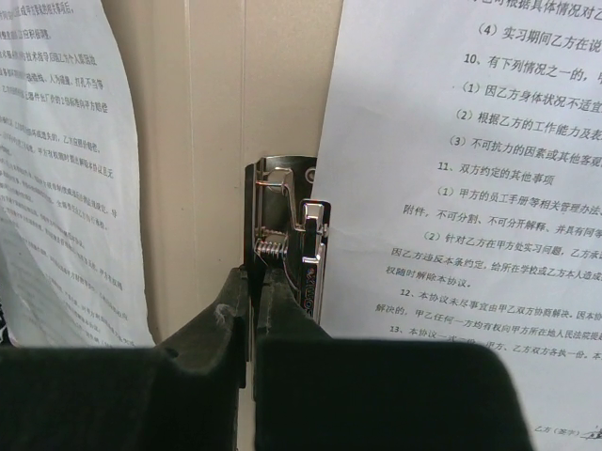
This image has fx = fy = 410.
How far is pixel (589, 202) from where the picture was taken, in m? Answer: ~0.14 m
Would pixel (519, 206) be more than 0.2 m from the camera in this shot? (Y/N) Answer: N
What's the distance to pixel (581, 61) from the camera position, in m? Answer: ~0.13 m
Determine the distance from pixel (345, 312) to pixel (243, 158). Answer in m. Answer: ~0.07 m
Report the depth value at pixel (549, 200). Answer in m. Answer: ~0.14 m
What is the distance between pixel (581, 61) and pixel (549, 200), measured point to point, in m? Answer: ~0.04 m
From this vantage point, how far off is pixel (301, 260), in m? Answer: ~0.15 m
